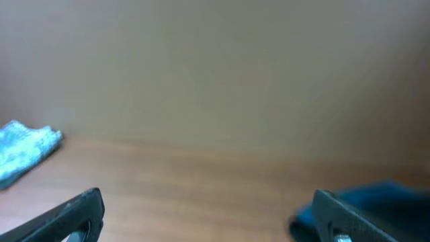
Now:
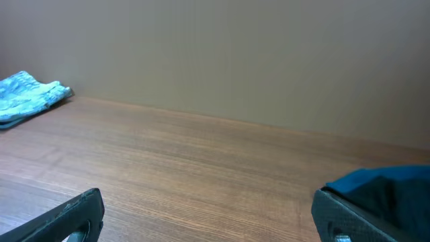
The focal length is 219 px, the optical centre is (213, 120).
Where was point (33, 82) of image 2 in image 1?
[25, 130]
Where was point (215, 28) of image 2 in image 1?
[193, 77]
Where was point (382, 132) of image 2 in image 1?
[345, 156]
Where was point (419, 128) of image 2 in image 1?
[374, 150]
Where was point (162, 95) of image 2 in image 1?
[149, 134]
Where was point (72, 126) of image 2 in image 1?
[68, 175]
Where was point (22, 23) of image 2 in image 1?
[12, 77]
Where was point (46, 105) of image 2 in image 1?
[41, 154]
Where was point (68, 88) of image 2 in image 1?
[59, 132]
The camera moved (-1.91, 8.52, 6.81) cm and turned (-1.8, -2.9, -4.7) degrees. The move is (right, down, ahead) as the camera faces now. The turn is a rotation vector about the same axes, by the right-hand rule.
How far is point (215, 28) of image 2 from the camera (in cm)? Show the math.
Same point in image 1: (193, 77)
Lens distortion: small
With the camera's turn undone = (193, 77) rotated by (1.8, 2.9, 4.7) degrees = (208, 69)
Shift in y = 69 - 28 = 41 px
Pixels from centre = 69 - 120 = -51 px
Depth = (focal length · move down - pixels from centre · move ahead) / shift = (219 · 8.52 - (-51) · 6.81) / 41 = (1865.88 - (-347.31)) / 41 = 2213.19 / 41 = 54.0 cm
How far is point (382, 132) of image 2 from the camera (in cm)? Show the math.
Same point in image 1: (345, 156)
Lens distortion: small
With the camera's turn undone = (345, 156) rotated by (1.8, 2.9, 4.7) degrees = (357, 161)
Shift in y = 161 - 132 = 29 px
Pixels from centre = 161 - 120 = 41 px
Depth = (focal length · move down - pixels from centre · move ahead) / shift = (219 · 8.52 - 41 · 6.81) / 29 = (1865.88 - 279.21) / 29 = 1586.67 / 29 = 54.7 cm
